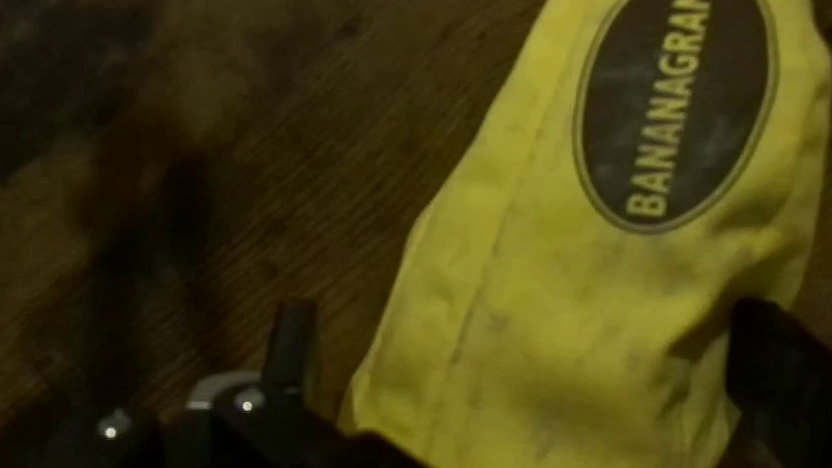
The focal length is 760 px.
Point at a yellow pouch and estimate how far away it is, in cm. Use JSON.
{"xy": [621, 212], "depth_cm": 13.6}
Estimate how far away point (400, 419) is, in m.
0.153
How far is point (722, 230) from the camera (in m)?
0.134
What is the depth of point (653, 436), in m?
0.141
